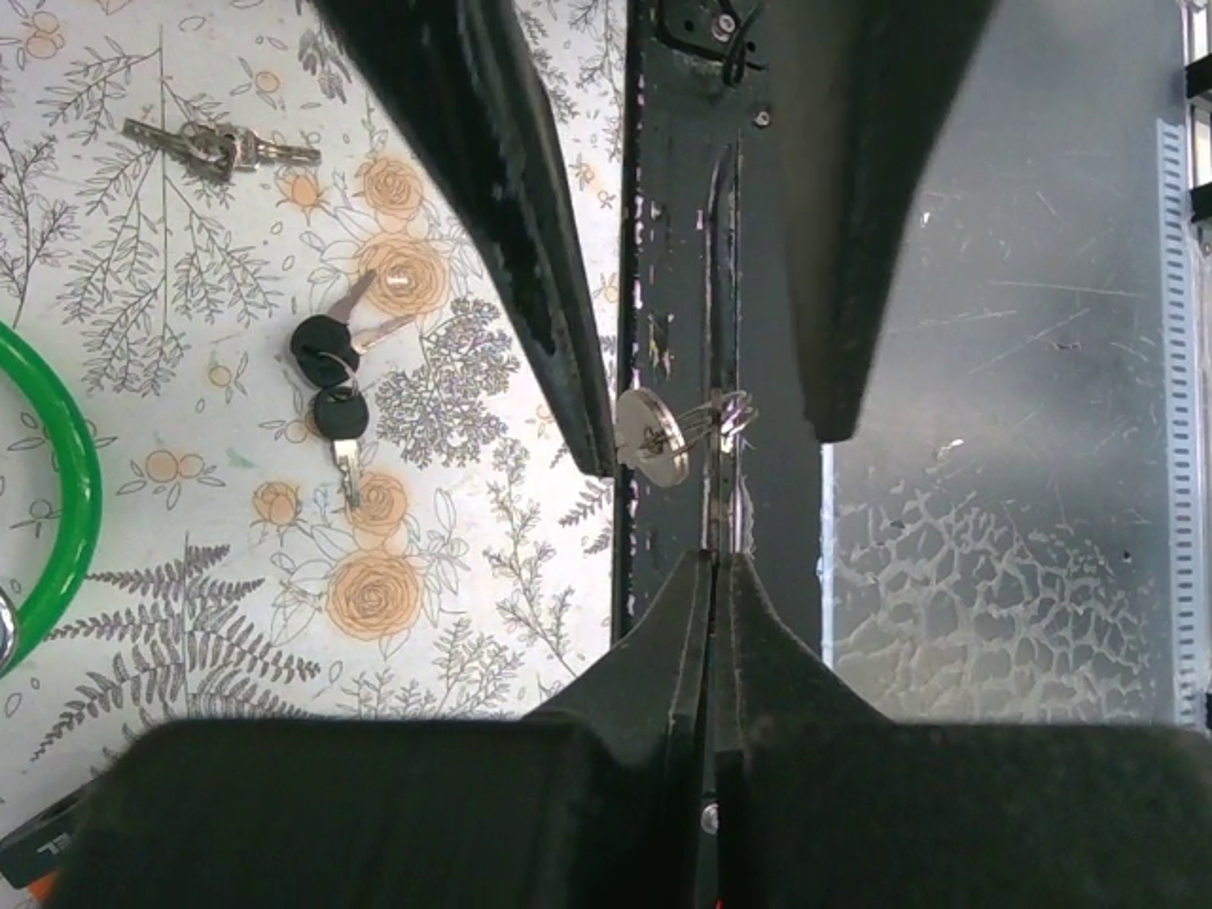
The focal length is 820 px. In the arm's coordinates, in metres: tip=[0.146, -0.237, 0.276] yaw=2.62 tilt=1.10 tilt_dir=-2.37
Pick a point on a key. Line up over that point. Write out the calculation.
Key: pixel (341, 417)
Where the gripper would land: (450, 577)
Offset right in the image ≈ -0.052 m
Offset up in the image ≈ 0.068 m
Image right, in the arm's axes = (cos(yaw), sin(yaw)) = (cos(2.62), sin(2.62)) = (-0.867, 0.498)
Image up, in the arm's axes = (-sin(yaw), cos(yaw)) = (-0.498, -0.867)
Move = offset right × image right + offset up × image up = -0.052 × (-0.867, 0.498) + 0.068 × (-0.498, -0.867) = (0.011, -0.085) m
Goal = tip + move = (0.146, -0.237) + (0.011, -0.085) = (0.157, -0.322) m
Distance to move = √(0.011² + (-0.085)²) = 0.086 m
Already lined up (within 0.02 m)? 0.086 ≥ 0.02, so no
